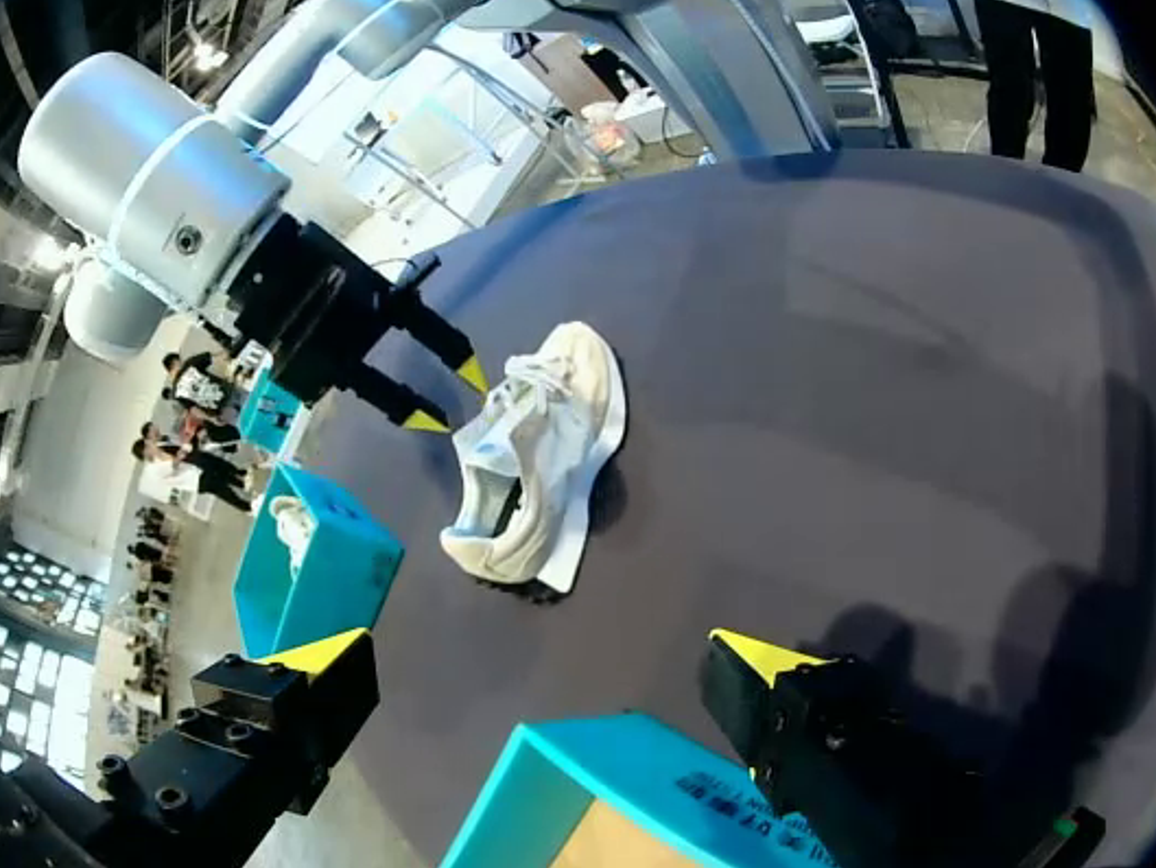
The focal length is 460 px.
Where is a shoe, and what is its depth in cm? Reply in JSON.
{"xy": [549, 429], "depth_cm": 39.9}
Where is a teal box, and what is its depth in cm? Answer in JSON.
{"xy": [287, 611], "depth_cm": 52.5}
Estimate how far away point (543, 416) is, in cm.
39.7
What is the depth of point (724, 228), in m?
0.460
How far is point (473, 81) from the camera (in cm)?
256.2
